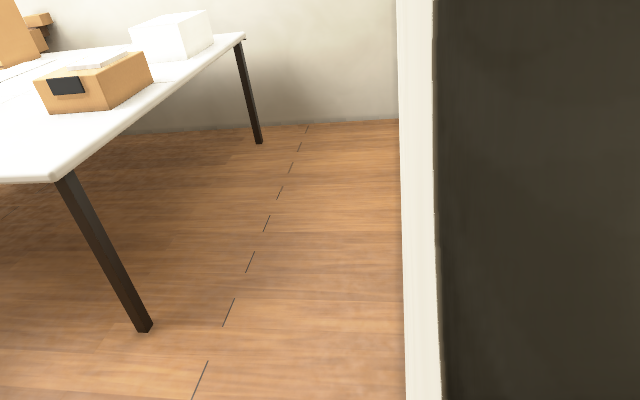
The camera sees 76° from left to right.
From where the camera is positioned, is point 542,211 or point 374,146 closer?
point 542,211

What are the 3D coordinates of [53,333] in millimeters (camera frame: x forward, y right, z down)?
(1566, -1025, 513)

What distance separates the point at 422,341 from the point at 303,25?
283.2cm

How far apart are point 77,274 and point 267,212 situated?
35.76 inches

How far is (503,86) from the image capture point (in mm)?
399

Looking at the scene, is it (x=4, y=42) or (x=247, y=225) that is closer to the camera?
(x=247, y=225)

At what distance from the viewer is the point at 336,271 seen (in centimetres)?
165.3

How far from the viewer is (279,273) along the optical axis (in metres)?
1.687

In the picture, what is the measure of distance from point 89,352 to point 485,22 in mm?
1612

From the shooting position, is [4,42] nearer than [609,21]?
No

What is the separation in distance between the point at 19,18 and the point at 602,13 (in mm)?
3160

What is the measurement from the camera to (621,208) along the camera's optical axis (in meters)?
0.191

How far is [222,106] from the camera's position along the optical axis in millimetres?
3028

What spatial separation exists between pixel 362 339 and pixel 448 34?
97.5 cm

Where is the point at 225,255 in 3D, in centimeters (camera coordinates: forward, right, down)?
(183.2, -42.5, 25.0)

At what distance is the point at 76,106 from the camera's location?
1.455 meters

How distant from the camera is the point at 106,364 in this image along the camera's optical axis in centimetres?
141.2

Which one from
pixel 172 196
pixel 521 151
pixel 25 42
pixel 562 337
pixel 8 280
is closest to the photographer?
pixel 562 337

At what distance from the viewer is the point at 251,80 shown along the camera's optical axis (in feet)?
9.458

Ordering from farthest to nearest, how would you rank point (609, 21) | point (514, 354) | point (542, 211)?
point (514, 354), point (542, 211), point (609, 21)

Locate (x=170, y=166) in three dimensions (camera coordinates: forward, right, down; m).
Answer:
(2.690, -0.987, -0.221)

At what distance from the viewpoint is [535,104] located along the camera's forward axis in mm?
307

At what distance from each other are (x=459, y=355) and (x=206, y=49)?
1.955 m
